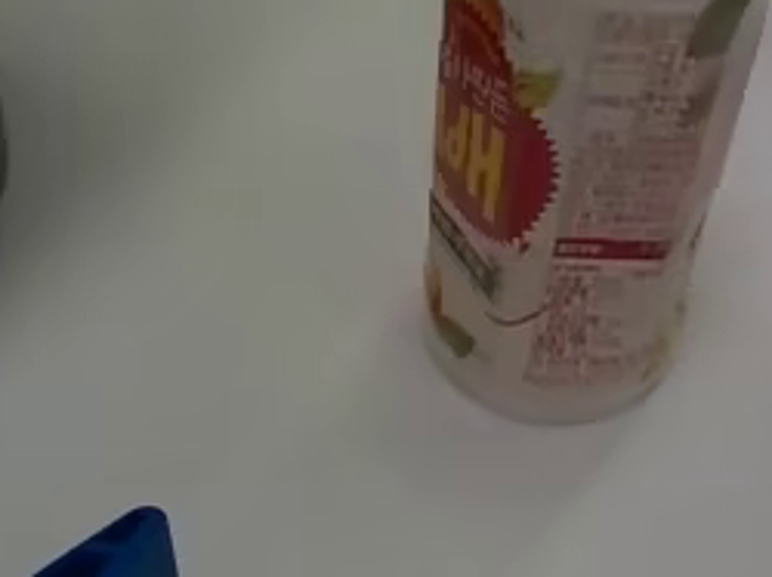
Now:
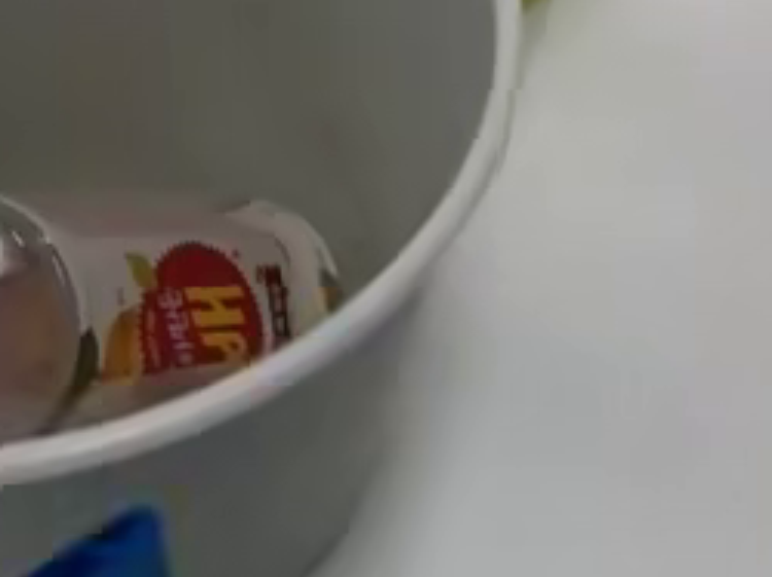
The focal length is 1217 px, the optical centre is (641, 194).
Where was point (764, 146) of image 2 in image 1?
hidden
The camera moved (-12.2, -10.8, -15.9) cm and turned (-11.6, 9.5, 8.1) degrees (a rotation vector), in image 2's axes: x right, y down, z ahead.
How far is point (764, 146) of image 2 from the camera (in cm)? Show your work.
In image 1: hidden, so can't triangulate
Estimated depth ≈ 55.6 cm
